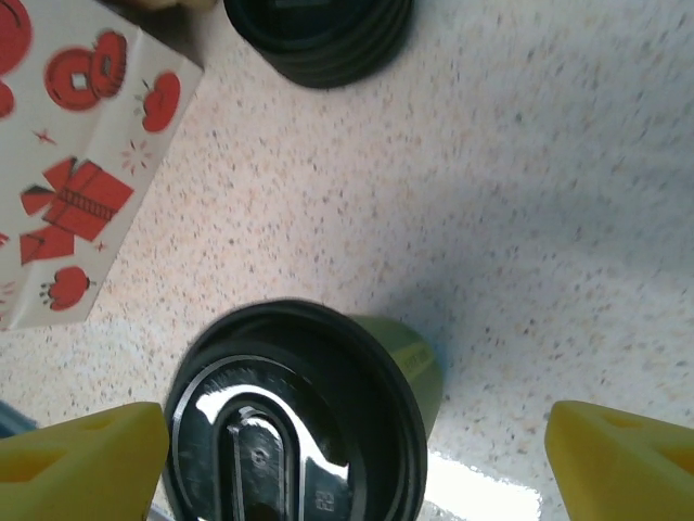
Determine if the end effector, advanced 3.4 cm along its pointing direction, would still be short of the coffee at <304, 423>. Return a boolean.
false
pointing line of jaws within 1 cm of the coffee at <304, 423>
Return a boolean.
false
